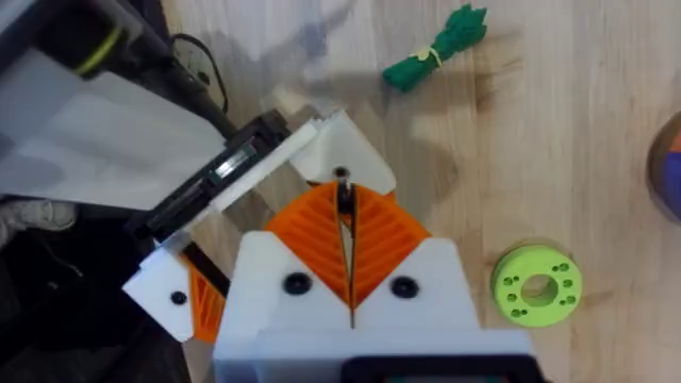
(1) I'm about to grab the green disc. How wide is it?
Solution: ~9.0 cm
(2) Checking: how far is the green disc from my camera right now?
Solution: ~40.8 cm
